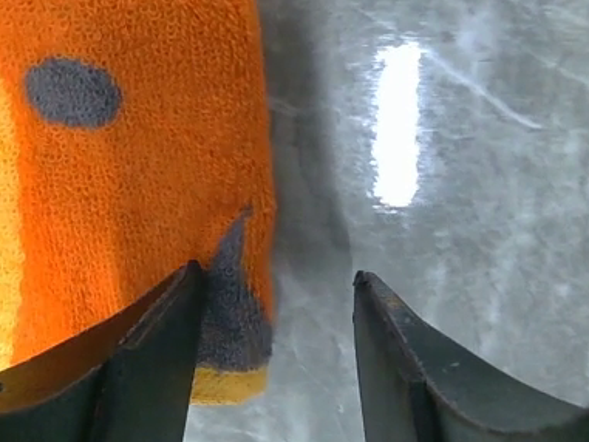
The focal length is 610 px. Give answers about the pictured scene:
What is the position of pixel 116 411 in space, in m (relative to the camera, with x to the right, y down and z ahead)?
(-0.025, 0.026, 0.084)

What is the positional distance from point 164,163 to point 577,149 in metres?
0.106

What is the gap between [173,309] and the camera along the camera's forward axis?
11.9cm

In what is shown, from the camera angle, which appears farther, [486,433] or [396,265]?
[396,265]

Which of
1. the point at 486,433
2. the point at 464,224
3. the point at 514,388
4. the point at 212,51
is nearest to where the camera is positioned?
the point at 486,433

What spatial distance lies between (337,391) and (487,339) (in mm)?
46

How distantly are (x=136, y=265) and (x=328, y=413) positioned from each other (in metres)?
0.074

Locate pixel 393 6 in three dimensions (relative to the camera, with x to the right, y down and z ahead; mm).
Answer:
(23, -50, 141)

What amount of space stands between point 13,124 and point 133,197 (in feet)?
0.106

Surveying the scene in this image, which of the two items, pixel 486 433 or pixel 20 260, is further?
pixel 20 260

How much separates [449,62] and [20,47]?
0.100m

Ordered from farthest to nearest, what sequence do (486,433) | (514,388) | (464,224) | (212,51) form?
(464,224)
(212,51)
(514,388)
(486,433)

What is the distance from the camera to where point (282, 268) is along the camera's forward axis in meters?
0.164

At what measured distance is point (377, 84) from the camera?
147mm

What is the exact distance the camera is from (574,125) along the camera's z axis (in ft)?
0.504

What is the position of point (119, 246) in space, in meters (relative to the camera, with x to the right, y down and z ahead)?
(-0.044, 0.006, 0.153)

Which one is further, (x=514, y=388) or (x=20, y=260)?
(x=20, y=260)

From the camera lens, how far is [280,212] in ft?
0.518

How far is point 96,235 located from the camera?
0.496ft

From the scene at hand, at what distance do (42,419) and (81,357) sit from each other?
0.093 feet

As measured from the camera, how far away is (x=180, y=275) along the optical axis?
5.40 inches

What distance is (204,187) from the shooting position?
0.150 meters

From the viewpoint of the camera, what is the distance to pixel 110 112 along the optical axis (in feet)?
0.465
